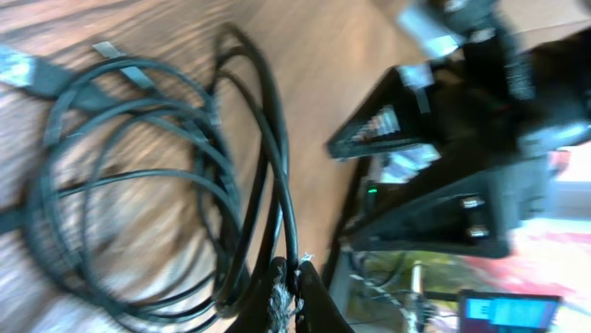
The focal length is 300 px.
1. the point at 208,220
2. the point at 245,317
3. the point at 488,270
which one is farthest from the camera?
the point at 488,270

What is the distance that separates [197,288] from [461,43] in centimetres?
20.1

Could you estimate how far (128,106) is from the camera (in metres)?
0.146

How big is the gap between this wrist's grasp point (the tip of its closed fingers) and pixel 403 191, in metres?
0.075

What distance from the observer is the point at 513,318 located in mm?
1312

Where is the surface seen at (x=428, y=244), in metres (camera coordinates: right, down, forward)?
(0.071, 0.041, 0.159)

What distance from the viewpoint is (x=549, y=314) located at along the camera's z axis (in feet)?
4.013

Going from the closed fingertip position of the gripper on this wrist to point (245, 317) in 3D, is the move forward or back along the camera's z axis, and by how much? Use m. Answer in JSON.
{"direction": "back", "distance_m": 0.036}

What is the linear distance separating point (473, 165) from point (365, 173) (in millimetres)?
348

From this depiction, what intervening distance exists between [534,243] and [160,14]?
5.572 feet

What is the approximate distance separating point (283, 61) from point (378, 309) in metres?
1.408

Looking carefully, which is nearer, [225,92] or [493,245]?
[493,245]

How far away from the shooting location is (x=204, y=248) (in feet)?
0.652

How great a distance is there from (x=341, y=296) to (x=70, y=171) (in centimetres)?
33.7

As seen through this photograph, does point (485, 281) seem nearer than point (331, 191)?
No

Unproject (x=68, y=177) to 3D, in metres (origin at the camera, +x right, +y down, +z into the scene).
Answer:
(-0.098, 0.004, 0.128)

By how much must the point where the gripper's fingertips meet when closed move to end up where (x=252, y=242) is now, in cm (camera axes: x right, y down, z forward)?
(-3.5, 2.8, 15.0)

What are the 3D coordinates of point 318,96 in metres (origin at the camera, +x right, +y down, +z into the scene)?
(0.026, -0.085, 0.362)

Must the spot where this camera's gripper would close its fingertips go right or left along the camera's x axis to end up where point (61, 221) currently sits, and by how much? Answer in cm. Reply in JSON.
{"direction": "left", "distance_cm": 9.8}

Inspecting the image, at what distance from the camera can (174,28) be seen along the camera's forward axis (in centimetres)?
17.6

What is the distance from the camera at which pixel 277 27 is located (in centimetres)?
27.8

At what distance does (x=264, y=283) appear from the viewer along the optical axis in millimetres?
73

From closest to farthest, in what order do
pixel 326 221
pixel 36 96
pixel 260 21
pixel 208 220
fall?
pixel 36 96 < pixel 208 220 < pixel 260 21 < pixel 326 221

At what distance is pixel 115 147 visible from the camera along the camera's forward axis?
14.6 centimetres

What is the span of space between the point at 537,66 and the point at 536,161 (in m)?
0.052

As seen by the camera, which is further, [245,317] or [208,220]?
[208,220]

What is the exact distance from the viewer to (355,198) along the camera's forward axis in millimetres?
445
